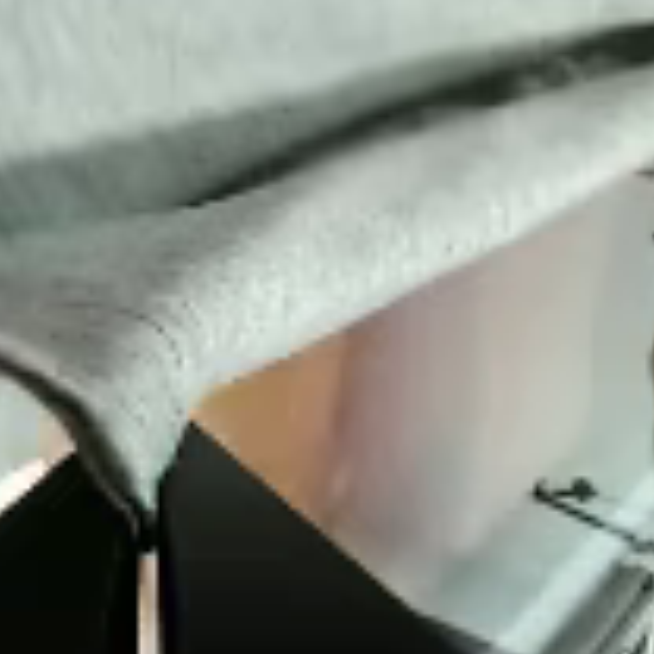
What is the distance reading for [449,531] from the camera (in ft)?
2.208

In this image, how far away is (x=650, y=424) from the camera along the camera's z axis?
92.7cm

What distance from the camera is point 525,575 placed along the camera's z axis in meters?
0.776

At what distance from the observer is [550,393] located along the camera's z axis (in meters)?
0.736

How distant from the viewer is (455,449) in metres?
0.643

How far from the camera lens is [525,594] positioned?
0.788 m

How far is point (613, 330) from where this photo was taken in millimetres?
798

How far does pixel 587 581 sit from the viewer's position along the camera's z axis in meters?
0.887
